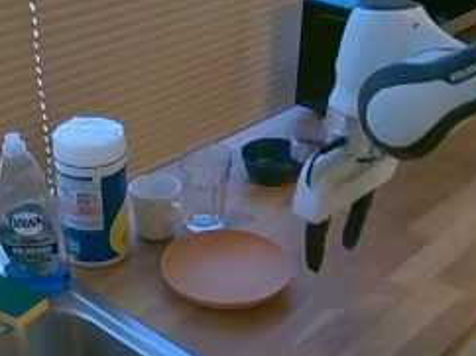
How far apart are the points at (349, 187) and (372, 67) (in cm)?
16.2
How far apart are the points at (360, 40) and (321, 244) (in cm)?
26.8
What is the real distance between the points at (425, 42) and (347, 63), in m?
0.089
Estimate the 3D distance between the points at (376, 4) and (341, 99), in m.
0.114
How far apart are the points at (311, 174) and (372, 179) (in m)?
0.138
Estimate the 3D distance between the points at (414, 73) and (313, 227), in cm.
27.6
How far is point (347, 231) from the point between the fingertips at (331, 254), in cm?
4.5
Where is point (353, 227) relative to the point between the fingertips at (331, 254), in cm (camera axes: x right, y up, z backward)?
3.2, 3.7, -0.8
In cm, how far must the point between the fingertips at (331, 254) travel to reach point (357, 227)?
5.2
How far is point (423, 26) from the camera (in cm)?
86.7
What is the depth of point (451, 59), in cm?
75.9
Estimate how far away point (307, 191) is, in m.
0.942
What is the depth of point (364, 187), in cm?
102.0
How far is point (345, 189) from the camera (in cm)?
98.0
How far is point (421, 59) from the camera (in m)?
0.829
